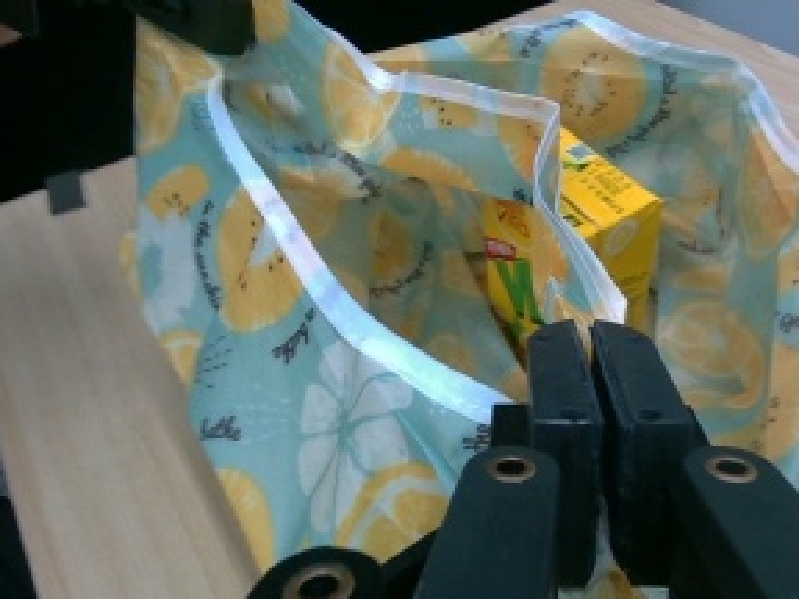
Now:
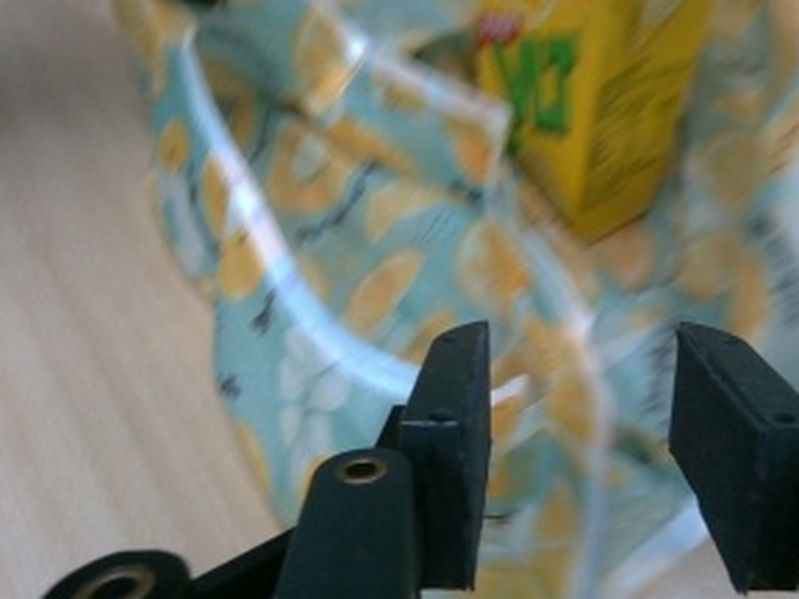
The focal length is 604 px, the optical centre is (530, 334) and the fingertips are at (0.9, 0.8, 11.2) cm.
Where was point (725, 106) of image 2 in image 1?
[691, 279]
